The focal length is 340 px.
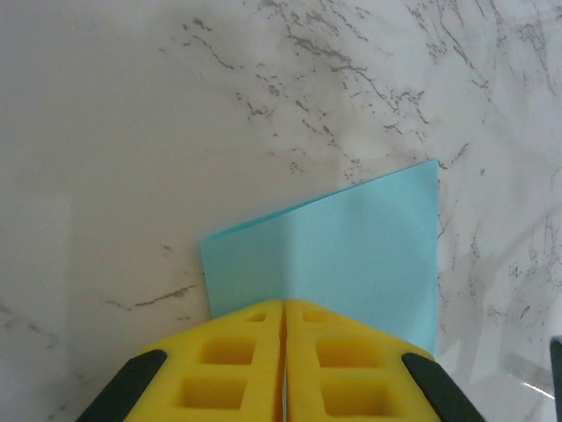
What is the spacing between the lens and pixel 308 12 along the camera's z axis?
84 mm

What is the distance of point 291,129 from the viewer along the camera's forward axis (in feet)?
0.283

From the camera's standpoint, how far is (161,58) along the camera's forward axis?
6.5cm

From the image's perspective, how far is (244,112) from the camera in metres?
0.078

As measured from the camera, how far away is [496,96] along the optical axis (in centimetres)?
15.0

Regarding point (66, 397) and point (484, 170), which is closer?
point (66, 397)

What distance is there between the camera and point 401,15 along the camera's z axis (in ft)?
0.342

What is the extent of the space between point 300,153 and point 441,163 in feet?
0.231

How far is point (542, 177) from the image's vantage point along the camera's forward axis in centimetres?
20.1

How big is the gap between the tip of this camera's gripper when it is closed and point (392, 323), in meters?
0.053

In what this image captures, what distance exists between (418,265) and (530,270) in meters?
0.136

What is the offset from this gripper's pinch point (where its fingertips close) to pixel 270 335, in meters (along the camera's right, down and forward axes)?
(-0.003, -0.004, -0.025)

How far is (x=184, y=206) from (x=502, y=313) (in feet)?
0.671

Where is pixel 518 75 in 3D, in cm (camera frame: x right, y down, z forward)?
(11.2, -6.3, 16.0)

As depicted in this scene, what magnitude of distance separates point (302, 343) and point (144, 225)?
0.039 metres

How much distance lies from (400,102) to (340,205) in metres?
0.041

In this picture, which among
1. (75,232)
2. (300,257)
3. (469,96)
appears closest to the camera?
(75,232)

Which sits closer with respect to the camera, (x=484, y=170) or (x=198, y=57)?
(x=198, y=57)

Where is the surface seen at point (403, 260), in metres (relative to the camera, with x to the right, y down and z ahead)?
(0.045, 0.019, 0.125)

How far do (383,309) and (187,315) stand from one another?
7.4cm

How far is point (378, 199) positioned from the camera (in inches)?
4.35

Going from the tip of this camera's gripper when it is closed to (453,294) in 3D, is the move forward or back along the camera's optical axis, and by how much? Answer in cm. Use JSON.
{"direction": "forward", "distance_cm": 6.0}

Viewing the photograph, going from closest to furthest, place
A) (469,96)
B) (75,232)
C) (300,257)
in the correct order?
(75,232)
(300,257)
(469,96)

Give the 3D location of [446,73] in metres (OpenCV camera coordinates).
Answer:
(0.061, -0.049, 0.124)

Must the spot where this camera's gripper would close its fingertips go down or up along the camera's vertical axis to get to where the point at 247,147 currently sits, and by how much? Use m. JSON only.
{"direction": "up", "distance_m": 0.044}

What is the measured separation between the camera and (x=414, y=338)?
5.47 inches

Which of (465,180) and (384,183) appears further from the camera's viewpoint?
(465,180)
